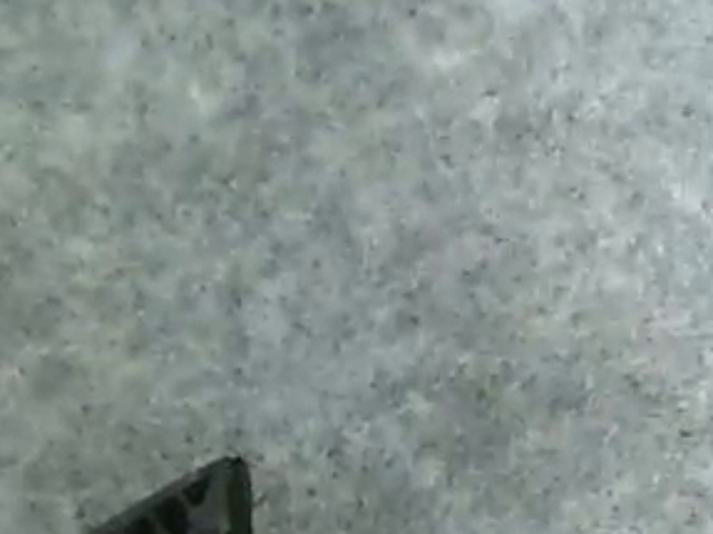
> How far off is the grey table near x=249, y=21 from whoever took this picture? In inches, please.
5.8 in.
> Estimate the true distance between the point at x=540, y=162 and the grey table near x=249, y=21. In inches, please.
1.7 in.
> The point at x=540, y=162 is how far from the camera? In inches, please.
6.2 in.
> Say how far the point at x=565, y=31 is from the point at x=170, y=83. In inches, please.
2.3 in.
